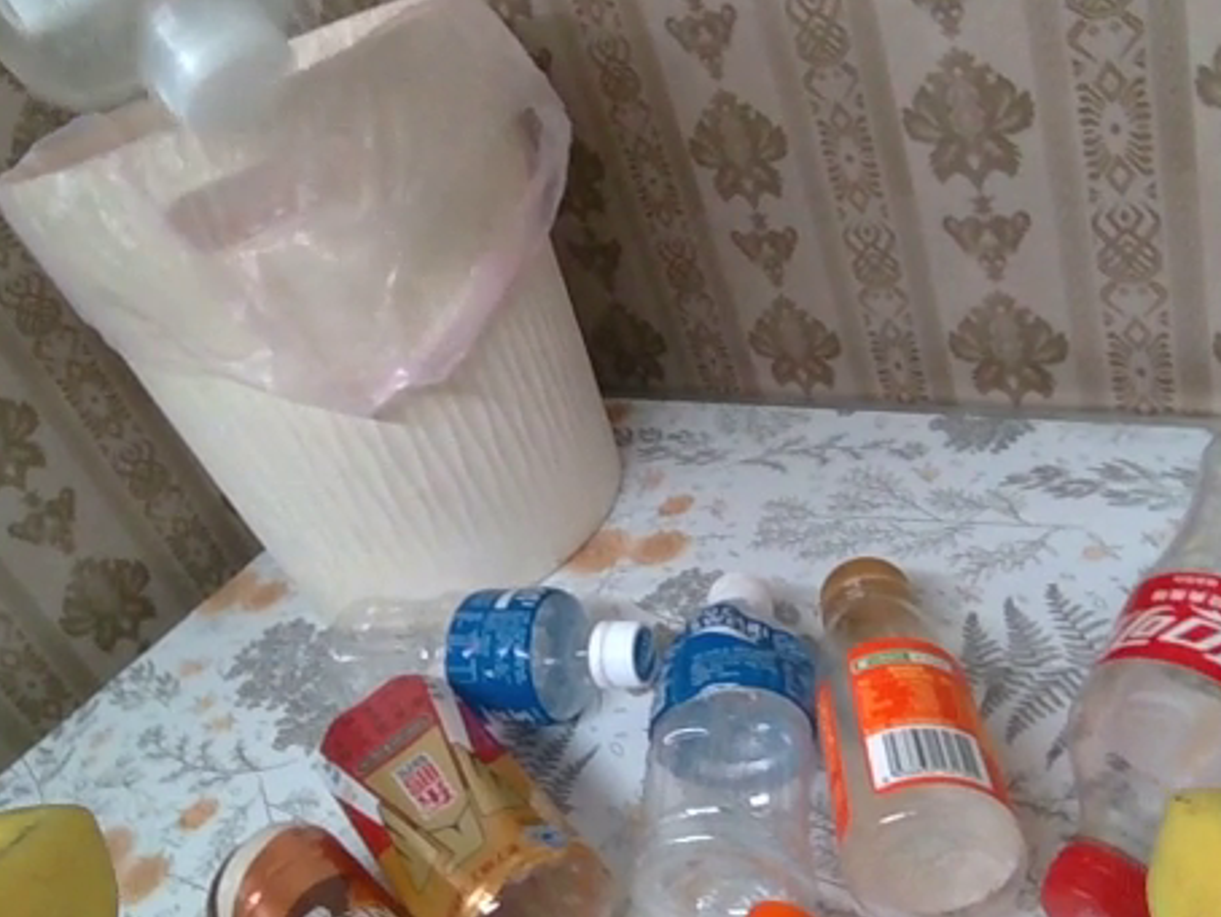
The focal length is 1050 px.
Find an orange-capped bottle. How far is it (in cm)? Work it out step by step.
Position in the image: (929, 837)
Edges: (826, 768), (976, 718)
Size in pixels = √((976 − 826)² + (768 − 718)²) = 158 px
Physical size ≈ 5.4 cm
Depth = focal length × physical size ÷ size in pixels = 1050 × 5.4 ÷ 158 = 35.9 cm
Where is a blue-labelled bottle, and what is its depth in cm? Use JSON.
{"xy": [732, 759], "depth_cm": 37.6}
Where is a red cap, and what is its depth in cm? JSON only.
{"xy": [1090, 891], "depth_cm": 30.4}
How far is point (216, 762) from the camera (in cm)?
56.6
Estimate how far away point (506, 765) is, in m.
0.408
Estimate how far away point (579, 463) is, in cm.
60.9
